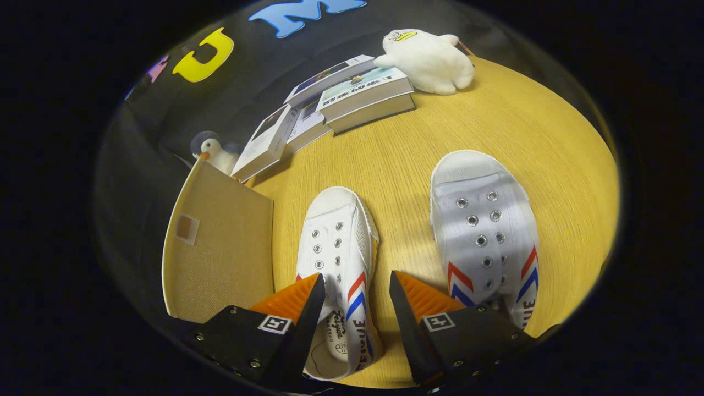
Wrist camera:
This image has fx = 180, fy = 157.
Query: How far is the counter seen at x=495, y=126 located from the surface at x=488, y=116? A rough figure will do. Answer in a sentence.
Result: The actual distance between the counter seen at x=495, y=126 and the surface at x=488, y=116 is close to 1 inch.
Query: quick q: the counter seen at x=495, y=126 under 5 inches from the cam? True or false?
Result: false
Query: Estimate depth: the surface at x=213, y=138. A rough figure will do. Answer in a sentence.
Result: The surface at x=213, y=138 has a depth from the camera of 14 inches.
